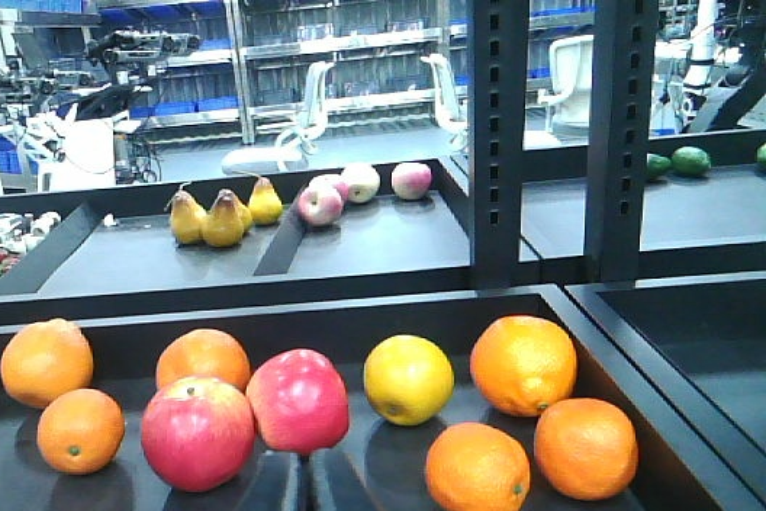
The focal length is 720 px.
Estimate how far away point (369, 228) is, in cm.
134.8
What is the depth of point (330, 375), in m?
0.628
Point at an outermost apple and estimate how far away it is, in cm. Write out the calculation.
Position in the image: (196, 424)
Edge pixels: (198, 376), (198, 491)
Span in pixels = 491 - 376 = 115 px
True span ≈ 9.7 cm
Distance from the camera = focal length × true span / span in pixels = 720 × 9.7 / 115 = 60.7 cm
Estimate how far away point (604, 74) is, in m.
0.746
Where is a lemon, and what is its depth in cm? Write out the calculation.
Position in the image: (406, 370)
Edge pixels: (364, 379), (453, 379)
Span in pixels = 453 - 364 = 89 px
True span ≈ 8.1 cm
Distance from the camera = focal length × true span / span in pixels = 720 × 8.1 / 89 = 65.5 cm
